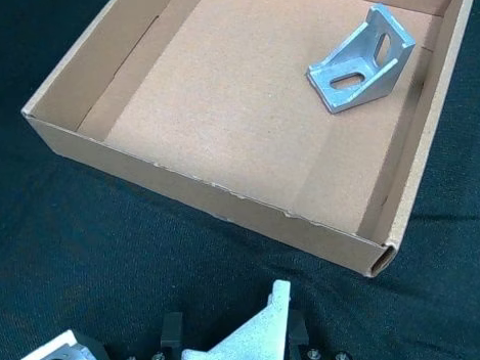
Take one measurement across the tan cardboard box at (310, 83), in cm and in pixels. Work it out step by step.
Real size: about 20.0 cm
Opposite edges: (96, 16), (437, 123)
Size in pixels = sqrt((437 - 96)^2 + (123 - 16)^2) = 357 px
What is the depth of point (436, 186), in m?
0.217
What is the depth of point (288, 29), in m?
0.281
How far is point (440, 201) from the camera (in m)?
0.213
